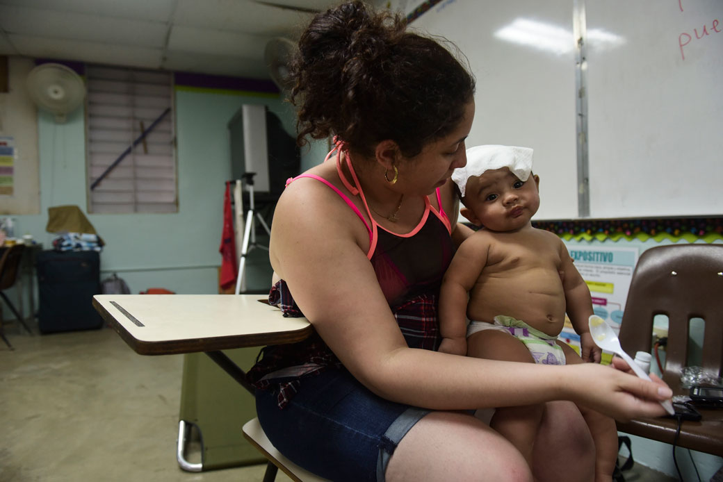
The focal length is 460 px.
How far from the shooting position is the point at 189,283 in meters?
5.27

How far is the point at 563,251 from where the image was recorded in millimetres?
1107

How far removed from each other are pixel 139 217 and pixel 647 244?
16.2 feet

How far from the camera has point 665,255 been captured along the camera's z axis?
1.32 meters

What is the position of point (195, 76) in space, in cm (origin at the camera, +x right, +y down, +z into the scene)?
(-191, -191, 526)

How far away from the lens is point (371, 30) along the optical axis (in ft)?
2.69

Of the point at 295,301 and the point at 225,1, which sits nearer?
the point at 295,301

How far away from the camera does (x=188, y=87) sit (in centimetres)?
523

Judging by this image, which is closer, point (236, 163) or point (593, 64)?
point (593, 64)

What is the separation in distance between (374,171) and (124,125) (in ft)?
16.6

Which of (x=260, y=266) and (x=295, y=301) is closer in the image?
(x=295, y=301)

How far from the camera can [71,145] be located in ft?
15.9

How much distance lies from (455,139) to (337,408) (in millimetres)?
519

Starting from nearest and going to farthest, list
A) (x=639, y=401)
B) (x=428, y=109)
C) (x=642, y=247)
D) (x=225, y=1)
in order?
(x=639, y=401) < (x=428, y=109) < (x=642, y=247) < (x=225, y=1)

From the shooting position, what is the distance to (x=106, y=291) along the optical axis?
4.65 metres

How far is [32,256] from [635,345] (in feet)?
17.4

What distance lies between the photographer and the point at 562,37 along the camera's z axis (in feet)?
5.87

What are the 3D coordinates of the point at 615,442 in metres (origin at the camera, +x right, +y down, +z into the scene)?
(0.49, 0.39, 0.88)

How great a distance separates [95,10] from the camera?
369 centimetres

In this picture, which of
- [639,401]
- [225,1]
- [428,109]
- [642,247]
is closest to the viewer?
[639,401]

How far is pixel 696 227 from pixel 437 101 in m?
1.11

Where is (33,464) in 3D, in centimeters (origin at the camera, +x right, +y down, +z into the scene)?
(-133, 91, 185)

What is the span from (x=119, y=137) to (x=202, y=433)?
419cm
